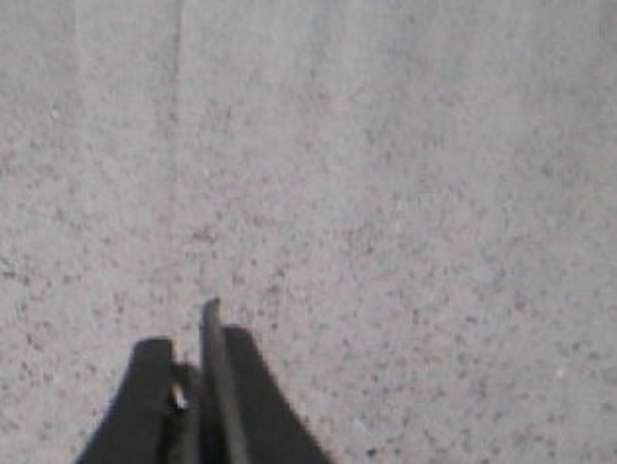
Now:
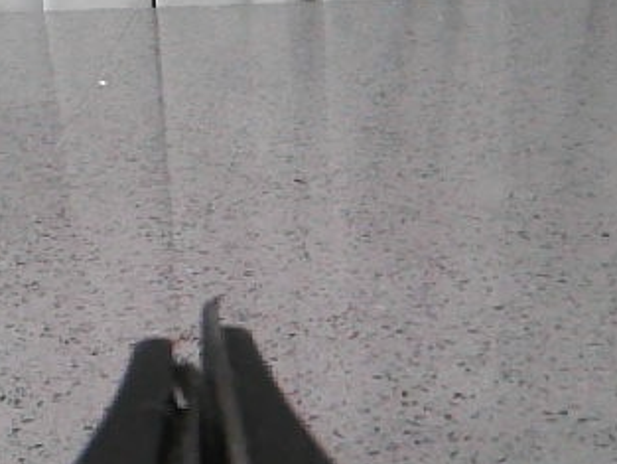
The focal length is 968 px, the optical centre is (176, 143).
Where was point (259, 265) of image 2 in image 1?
[276, 173]
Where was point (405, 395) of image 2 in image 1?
[416, 314]
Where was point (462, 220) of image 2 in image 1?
[485, 150]
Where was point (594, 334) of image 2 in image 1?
[610, 274]
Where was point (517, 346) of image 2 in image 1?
[532, 278]
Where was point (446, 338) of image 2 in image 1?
[462, 263]
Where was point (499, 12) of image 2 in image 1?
out of view
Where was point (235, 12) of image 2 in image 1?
out of view
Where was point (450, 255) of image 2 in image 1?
[470, 184]
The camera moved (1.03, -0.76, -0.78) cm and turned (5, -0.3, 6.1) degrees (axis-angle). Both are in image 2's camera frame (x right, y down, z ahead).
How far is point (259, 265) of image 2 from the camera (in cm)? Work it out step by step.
Same point in image 1: (276, 173)
Lens distortion: small
With the camera's turn undone = (276, 173) rotated by (-5, 0.3, -6.1) degrees = (289, 247)
Shift in x = 289 − 259 = 30 px
Pixels from centre = 289 − 176 = 113 px
Depth = (focal length × move right − pixels from centre × move ahead) ÷ shift = (968 × 1.03 − 113 × (-0.78)) ÷ 30 = (997.04 − (-88.14)) ÷ 30 = 1085.18 ÷ 30 = 36.2 cm
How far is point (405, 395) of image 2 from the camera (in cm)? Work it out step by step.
Same point in image 1: (416, 314)
Lens distortion: small
With the camera's turn undone = (416, 314) rotated by (-5, 0.3, -6.1) degrees = (448, 375)
Shift in x = 448 − 405 = 43 px
Pixels from centre = 448 − 176 = 272 px
Depth = (focal length × move right − pixels from centre × move ahead) ÷ shift = (968 × 1.03 − 272 × (-0.78)) ÷ 43 = (997.04 − (-212.16)) ÷ 43 = 1209.2 ÷ 43 = 28.1 cm
